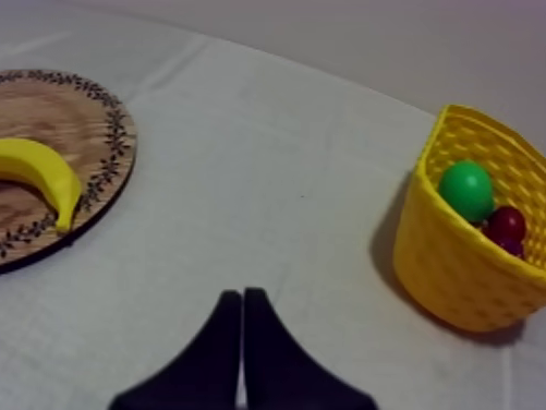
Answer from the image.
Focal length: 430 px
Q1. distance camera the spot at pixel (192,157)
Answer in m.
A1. ~0.406 m

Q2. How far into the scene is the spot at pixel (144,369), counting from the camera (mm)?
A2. ~249 mm

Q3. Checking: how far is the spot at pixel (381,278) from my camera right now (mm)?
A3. ~355 mm

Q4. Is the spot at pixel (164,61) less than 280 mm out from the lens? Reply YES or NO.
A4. NO

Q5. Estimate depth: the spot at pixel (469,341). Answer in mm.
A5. ~328 mm

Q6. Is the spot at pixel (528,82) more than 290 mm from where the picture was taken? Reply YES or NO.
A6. YES

